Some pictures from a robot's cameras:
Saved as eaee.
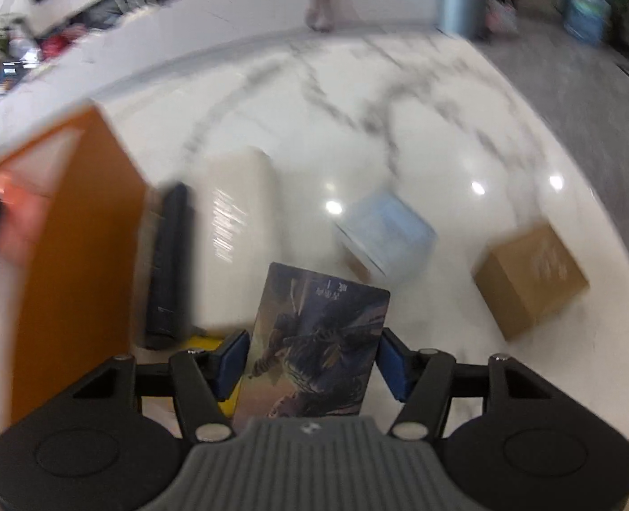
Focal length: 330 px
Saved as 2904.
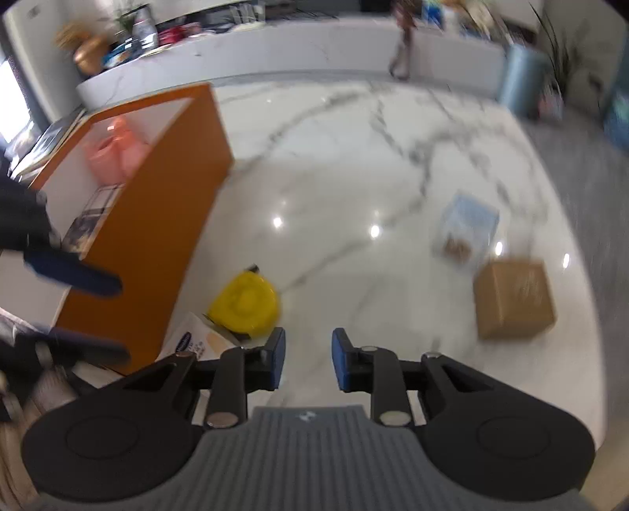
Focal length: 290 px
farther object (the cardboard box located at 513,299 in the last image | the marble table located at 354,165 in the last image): The marble table
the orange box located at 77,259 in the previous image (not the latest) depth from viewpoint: 17.1 centimetres
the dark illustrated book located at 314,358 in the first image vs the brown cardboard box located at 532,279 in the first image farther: The brown cardboard box
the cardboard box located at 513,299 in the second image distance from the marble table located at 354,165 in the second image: 22.3 centimetres
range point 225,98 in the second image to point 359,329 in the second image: 47.3 centimetres
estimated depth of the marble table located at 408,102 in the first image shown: 32.5 centimetres
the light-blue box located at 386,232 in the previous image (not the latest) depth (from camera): 19.8 centimetres
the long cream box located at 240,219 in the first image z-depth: 23.6 centimetres
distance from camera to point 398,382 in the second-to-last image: 10.0 centimetres
